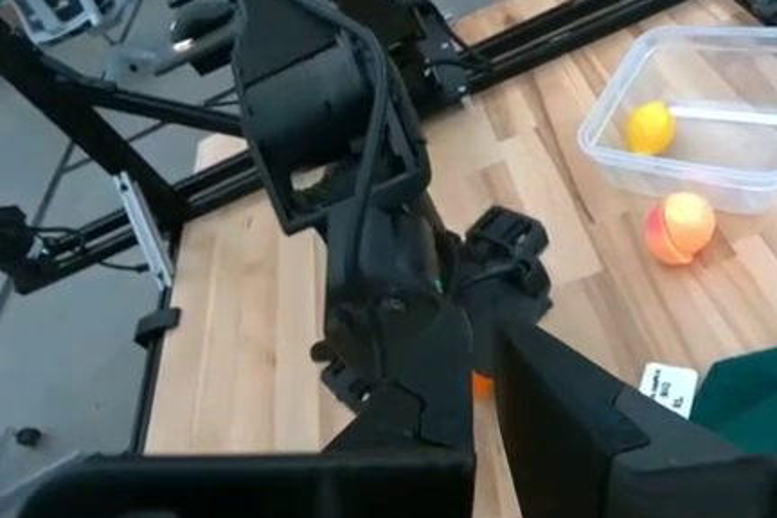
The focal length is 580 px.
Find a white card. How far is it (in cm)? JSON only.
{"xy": [666, 385], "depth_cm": 41.1}
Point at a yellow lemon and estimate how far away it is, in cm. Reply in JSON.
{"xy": [651, 128], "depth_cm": 51.9}
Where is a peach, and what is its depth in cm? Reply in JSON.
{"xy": [678, 220], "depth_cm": 44.5}
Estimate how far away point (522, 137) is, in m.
0.634
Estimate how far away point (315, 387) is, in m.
0.534
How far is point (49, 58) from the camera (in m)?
0.621
